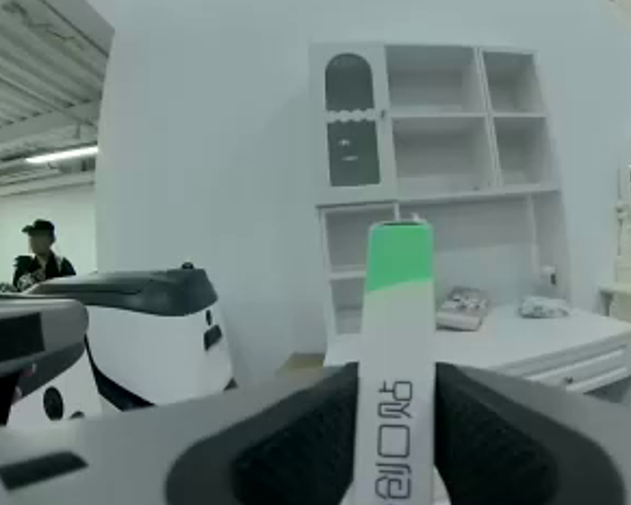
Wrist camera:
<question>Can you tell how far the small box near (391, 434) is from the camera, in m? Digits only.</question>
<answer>0.096</answer>
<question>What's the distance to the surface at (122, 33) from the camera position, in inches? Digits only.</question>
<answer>61.7</answer>
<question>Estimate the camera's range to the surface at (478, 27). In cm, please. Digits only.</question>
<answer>132.7</answer>
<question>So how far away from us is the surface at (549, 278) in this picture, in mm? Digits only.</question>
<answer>1249</answer>
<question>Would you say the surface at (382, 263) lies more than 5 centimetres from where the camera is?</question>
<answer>Yes</answer>
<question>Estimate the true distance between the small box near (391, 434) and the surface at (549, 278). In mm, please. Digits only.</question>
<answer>1545</answer>
